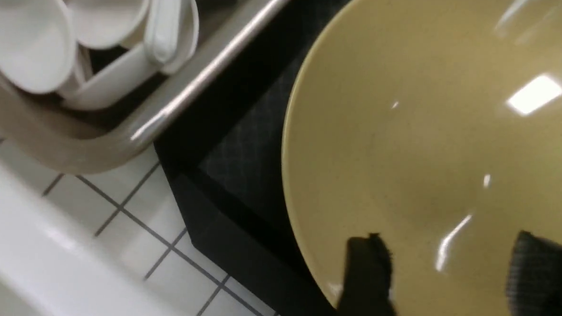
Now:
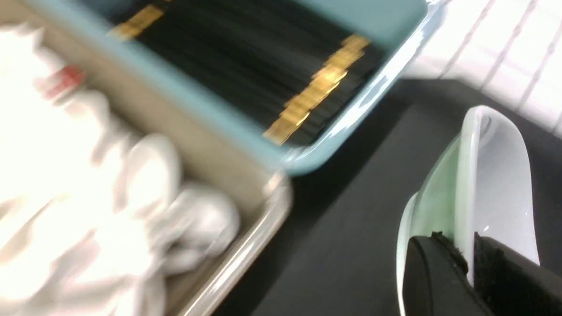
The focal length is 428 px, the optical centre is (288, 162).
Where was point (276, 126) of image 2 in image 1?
out of view
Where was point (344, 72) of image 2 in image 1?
out of view
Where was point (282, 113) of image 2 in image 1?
out of view
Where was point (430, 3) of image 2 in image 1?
out of view
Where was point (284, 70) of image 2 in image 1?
out of view
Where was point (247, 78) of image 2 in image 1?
out of view
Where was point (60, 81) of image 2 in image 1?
out of view
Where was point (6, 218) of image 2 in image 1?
out of view
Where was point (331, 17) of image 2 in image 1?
out of view
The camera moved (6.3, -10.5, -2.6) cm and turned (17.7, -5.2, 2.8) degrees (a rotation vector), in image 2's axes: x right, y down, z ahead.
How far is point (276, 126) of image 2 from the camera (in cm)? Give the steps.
Match in image 1: out of view, so can't triangulate
Depth by eye ~ 39.5 cm
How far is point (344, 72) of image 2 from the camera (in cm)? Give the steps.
Match in image 1: out of view, so can't triangulate
Depth by eye ~ 42.2 cm
